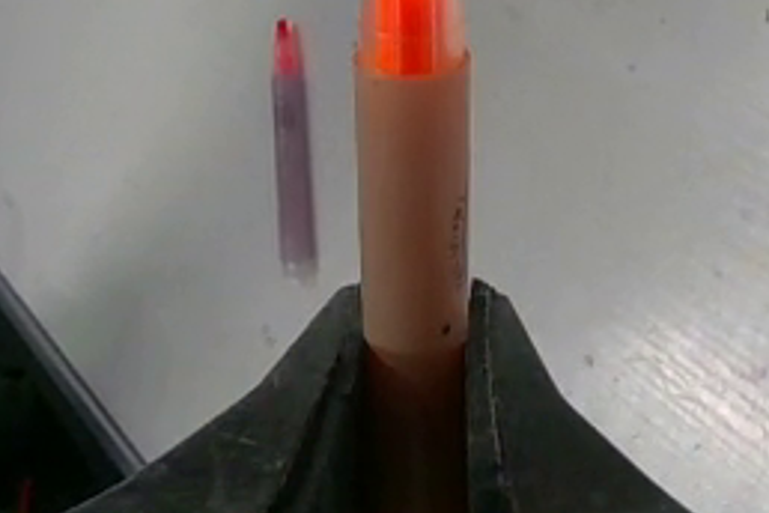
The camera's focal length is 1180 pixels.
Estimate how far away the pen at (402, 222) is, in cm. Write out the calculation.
True span ~ 1.0 cm
Edges: (362, 222), (466, 222)
Span in the image = 466 - 362 = 104 px
Distance from the camera = focal length * true span / span in the image = 1180 * 1.0 / 104 = 11.3 cm
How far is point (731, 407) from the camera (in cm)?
32.8
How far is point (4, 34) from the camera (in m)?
0.637
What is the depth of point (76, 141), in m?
0.573
